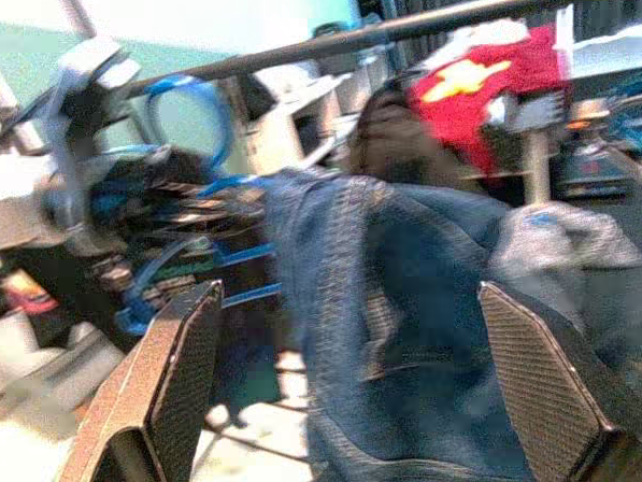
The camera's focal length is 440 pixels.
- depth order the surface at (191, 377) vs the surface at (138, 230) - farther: surface at (138, 230)
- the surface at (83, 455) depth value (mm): 64
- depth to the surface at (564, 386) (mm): 77
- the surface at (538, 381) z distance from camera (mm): 85
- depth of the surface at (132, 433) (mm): 66
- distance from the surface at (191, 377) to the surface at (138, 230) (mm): 196
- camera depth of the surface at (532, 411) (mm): 87
